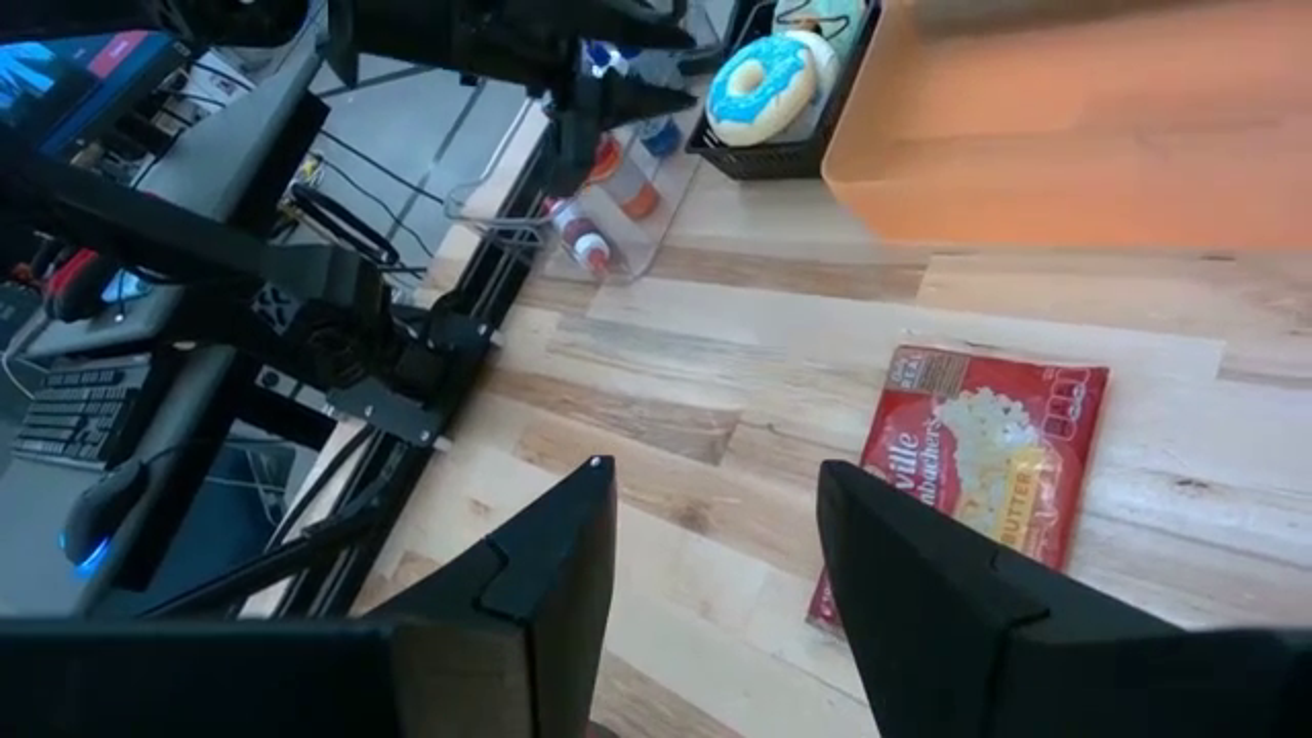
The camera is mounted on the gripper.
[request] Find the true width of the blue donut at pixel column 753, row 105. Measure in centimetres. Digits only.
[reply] 8.2
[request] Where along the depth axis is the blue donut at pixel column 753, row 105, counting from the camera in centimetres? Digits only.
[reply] 46.7
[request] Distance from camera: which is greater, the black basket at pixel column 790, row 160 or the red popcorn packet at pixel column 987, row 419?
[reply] black basket
